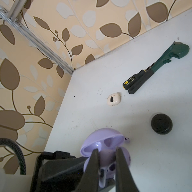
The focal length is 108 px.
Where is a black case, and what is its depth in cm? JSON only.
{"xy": [161, 123], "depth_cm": 26.8}
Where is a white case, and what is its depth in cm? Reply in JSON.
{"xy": [113, 99], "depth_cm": 39.6}
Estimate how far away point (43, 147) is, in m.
0.60
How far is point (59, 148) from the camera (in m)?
0.48
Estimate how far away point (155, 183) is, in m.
0.24
